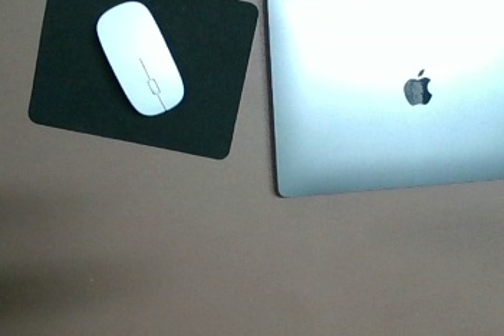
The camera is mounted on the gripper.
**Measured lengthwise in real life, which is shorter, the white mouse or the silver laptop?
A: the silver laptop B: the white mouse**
B

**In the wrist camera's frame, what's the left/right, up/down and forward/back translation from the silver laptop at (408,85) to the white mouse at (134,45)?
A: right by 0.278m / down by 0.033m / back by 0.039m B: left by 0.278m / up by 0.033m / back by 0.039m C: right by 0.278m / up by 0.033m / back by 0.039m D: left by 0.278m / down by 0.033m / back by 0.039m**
B

